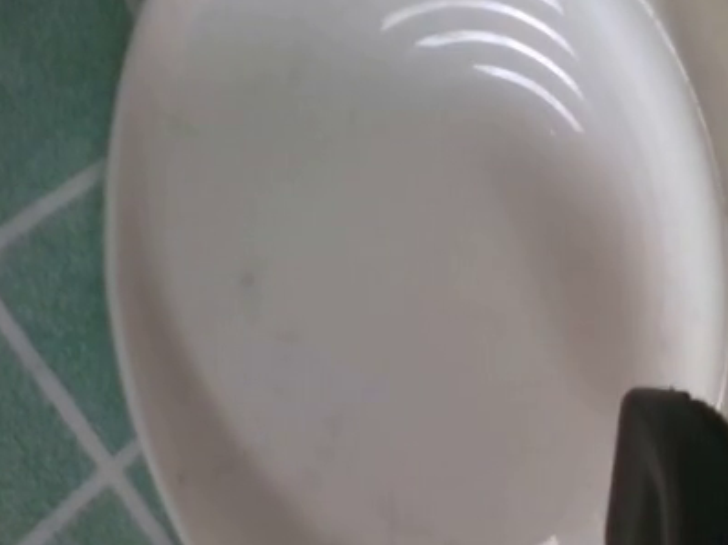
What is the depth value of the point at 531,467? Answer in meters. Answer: 0.222 m, roughly.
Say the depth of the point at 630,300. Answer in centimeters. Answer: Estimated at 24.3 cm.
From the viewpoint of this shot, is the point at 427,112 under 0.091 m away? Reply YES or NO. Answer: NO
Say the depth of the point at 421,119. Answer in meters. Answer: About 0.215 m from the camera.
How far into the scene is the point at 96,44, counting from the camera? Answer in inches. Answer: That's 6.9 in.
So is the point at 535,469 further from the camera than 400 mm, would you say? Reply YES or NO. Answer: NO
